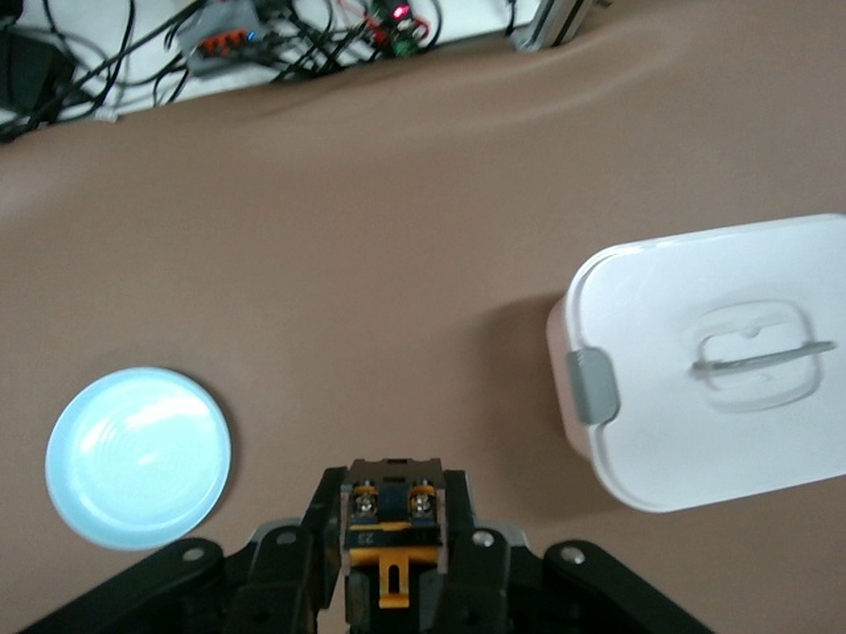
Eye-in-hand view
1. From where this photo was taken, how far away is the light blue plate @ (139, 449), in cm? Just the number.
54.3
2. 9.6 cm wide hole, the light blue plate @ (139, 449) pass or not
No
